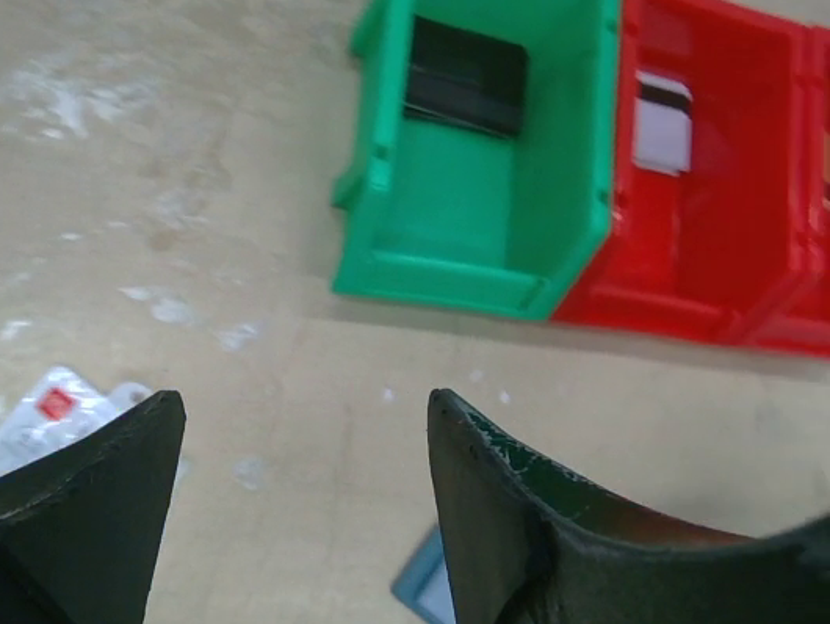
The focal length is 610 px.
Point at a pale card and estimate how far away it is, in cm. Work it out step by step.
Pixel: (663, 123)
Opposite edges: (660, 171), (666, 78)
Apparent span = sqrt((666 - 660)^2 + (171 - 78)^2) = 93 px
True span: about 6.1 cm
Distance from the camera = focal length * true span / apparent span = 610 * 6.1 / 93 = 40.0 cm
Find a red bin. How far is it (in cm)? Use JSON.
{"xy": [736, 311], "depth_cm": 34.0}
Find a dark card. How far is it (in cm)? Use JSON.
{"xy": [467, 76], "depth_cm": 35.1}
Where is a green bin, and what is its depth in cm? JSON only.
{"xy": [376, 154], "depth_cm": 26.6}
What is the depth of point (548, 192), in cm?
32.6
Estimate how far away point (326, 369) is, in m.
0.328
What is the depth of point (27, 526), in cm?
7.1
